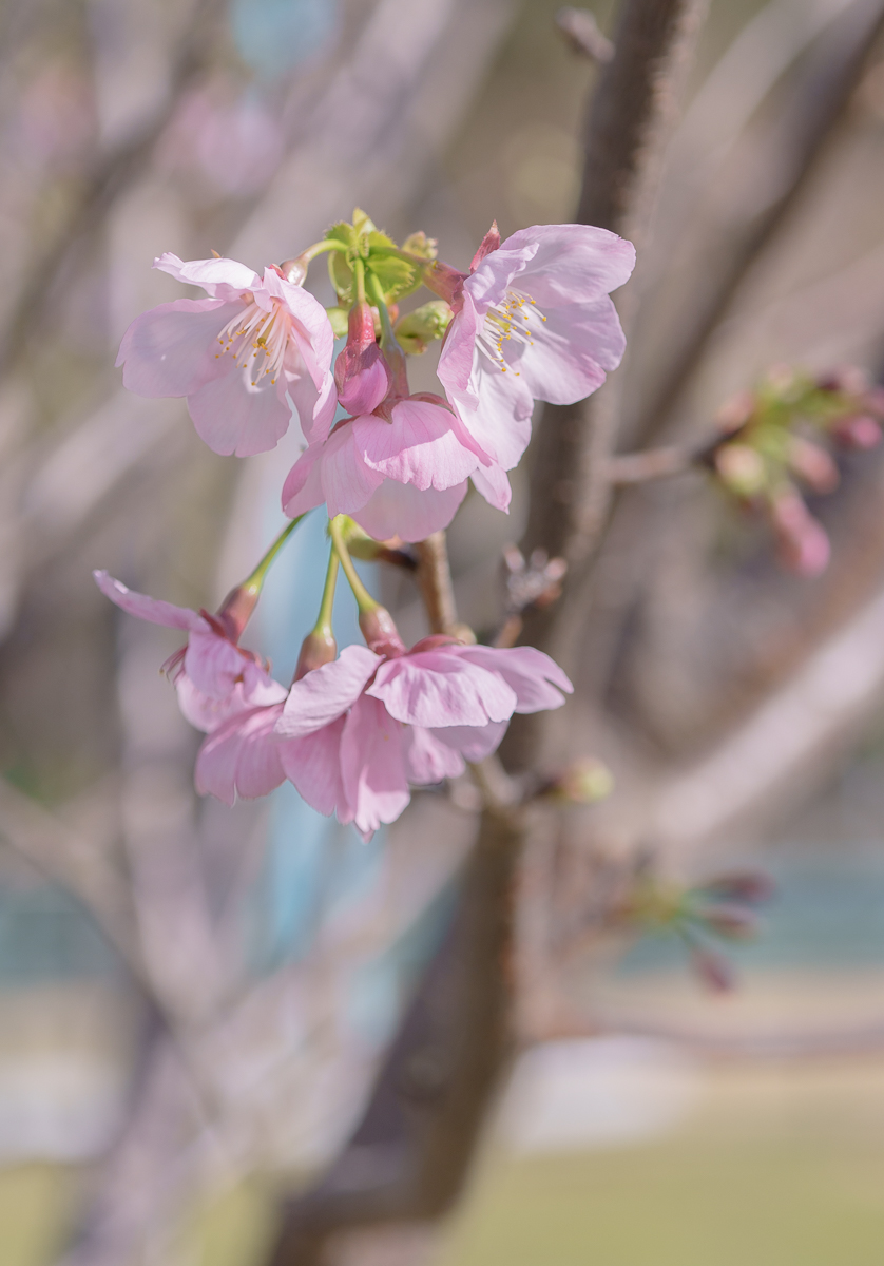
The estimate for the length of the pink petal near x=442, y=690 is 0.8 in.
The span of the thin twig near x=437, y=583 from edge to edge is 0.2 in.
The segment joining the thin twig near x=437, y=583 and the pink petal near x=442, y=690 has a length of 0.8 in.
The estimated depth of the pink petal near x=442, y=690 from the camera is 8.4 in.
